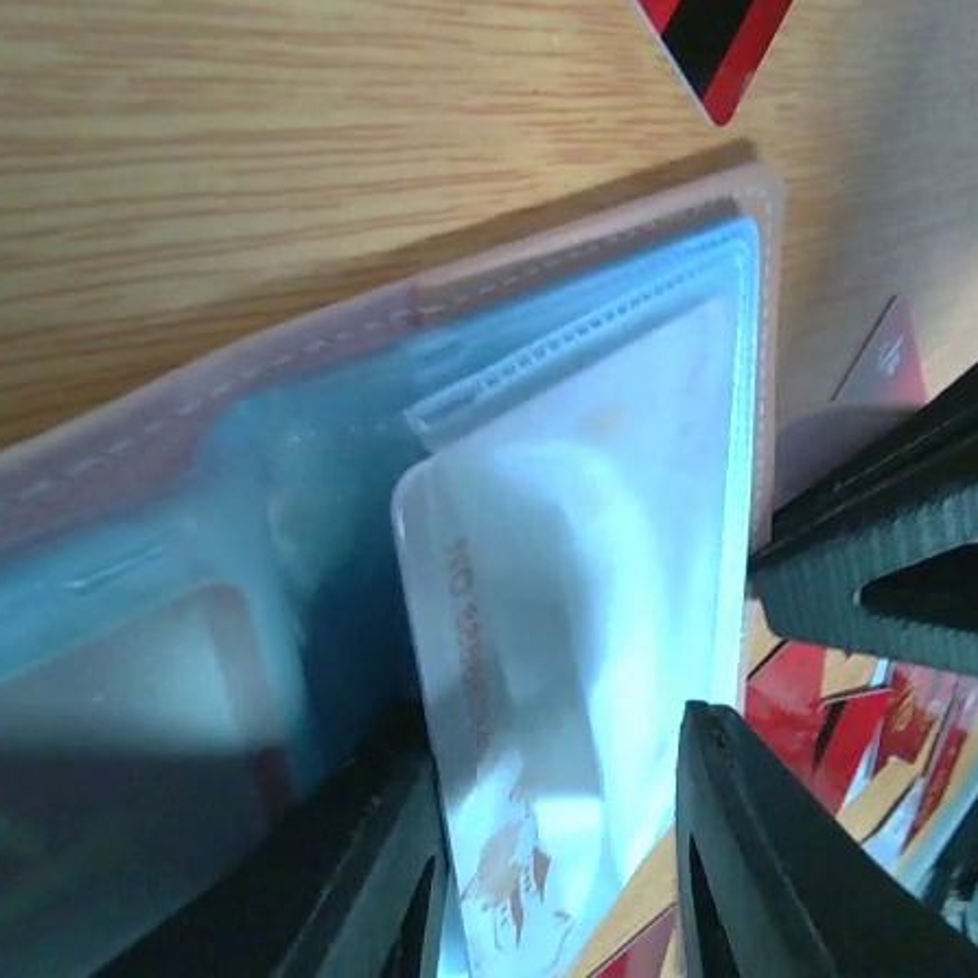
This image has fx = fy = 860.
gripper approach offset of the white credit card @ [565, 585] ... 12 mm
